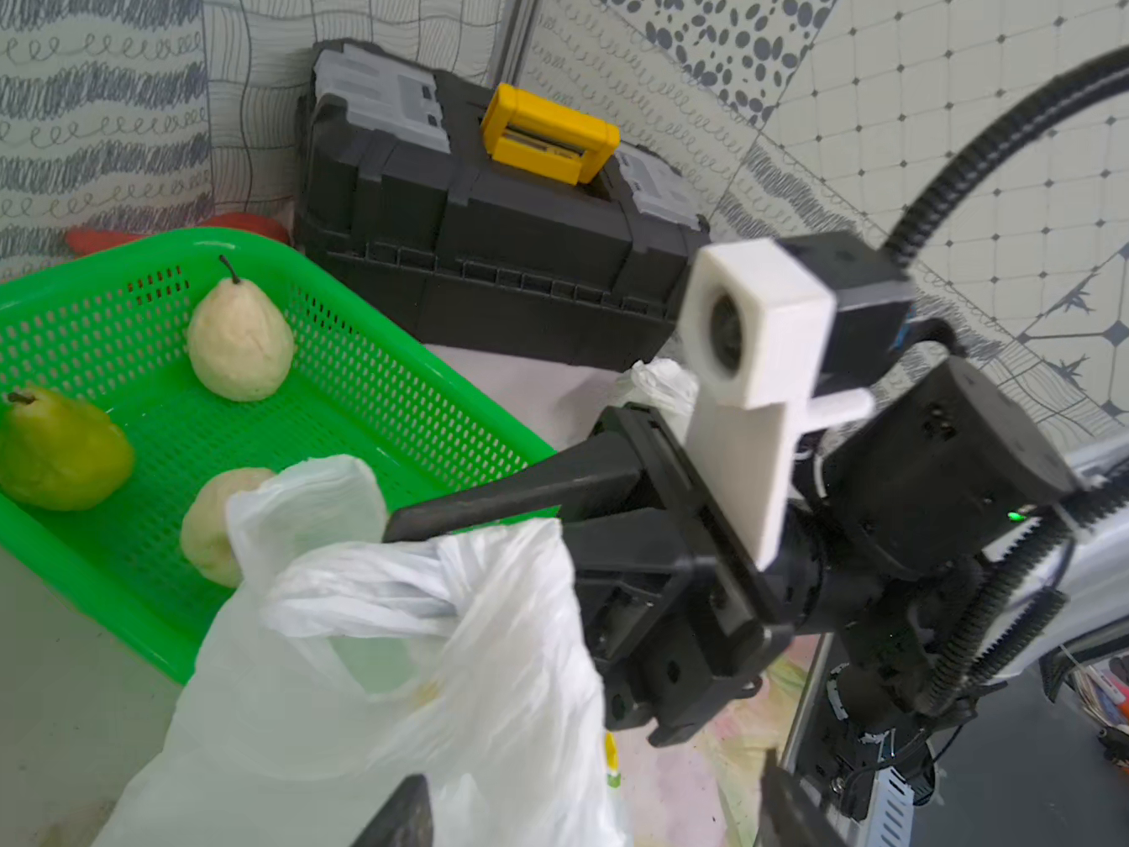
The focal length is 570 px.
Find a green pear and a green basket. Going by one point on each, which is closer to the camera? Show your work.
Green pear: at (61, 457), depth ≈ 33.3 cm
Green basket: at (83, 327), depth ≈ 37.8 cm
Compare the depths: 33.3 < 37.8
Closer: green pear
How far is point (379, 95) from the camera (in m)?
0.47
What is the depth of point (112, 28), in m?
0.41
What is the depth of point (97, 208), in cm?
48.2
